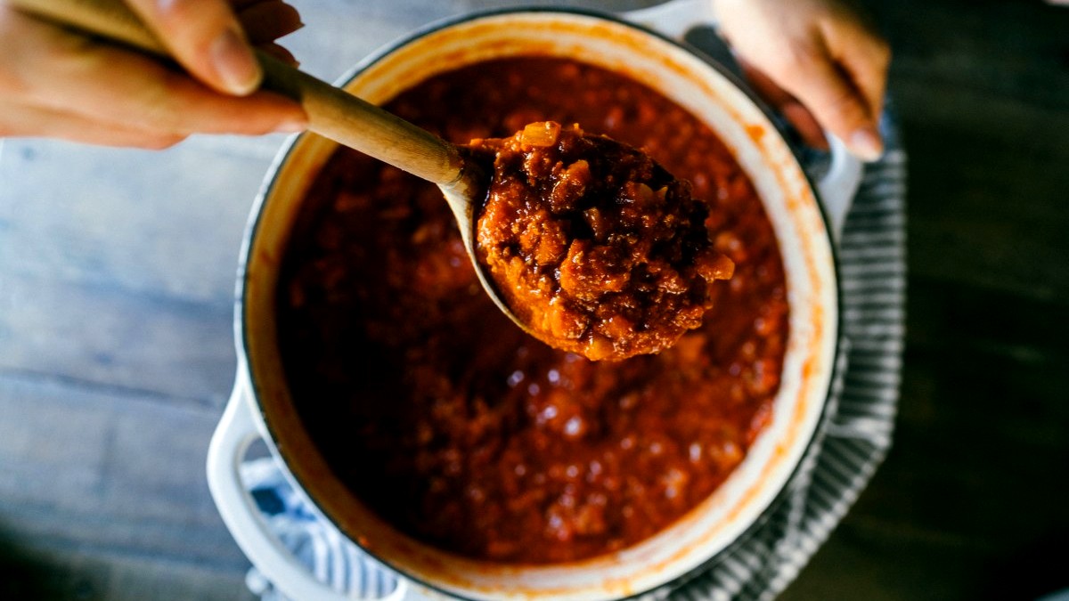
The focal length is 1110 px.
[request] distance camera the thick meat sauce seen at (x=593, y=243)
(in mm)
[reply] Roughly 321 millimeters from the viewpoint.
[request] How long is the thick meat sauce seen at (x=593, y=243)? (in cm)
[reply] 8.5 centimeters or so.
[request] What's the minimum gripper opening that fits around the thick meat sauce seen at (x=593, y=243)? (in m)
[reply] I'd estimate 0.060 meters.
